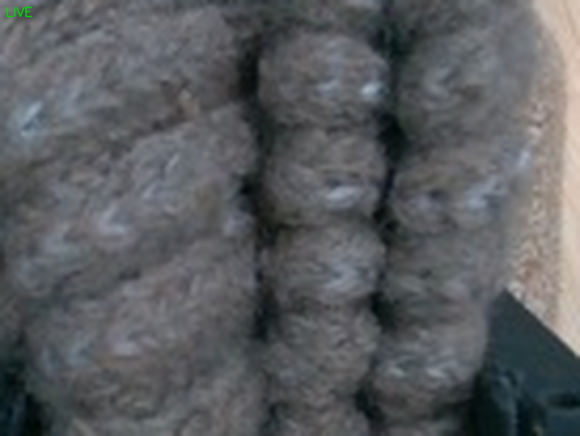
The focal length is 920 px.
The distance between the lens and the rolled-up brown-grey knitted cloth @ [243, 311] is 0.08 meters.
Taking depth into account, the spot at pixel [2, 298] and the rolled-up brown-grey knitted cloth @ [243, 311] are 0.02 meters apart.
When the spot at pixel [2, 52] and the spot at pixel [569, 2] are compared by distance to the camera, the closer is the spot at pixel [2, 52].
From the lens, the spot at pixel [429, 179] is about 0.08 meters away.
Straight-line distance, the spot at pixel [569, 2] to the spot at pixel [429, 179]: 0.31 meters.
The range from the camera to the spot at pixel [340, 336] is 0.08 meters.
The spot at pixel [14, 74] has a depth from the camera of 0.08 meters.
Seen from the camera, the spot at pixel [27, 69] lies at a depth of 0.08 meters.
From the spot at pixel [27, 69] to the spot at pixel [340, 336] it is 0.04 meters.
